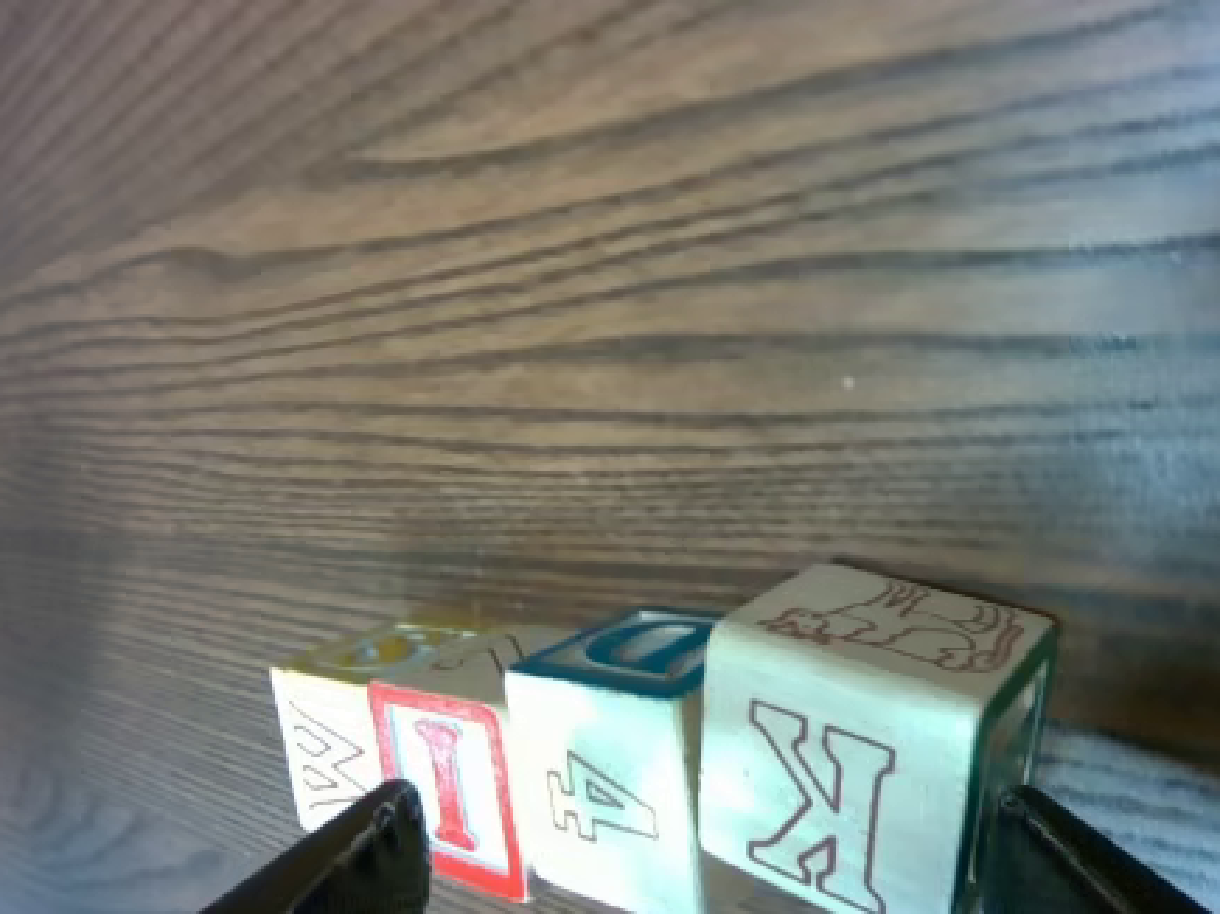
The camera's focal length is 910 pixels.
<question>check: width of the animal block near (873,688) < 1 centimetre?</question>
<answer>No</answer>
<question>Of the animal block near (873,688) and the blue-faced cube near (607,696), which lies nearer to the camera?</question>
<answer>The animal block</answer>
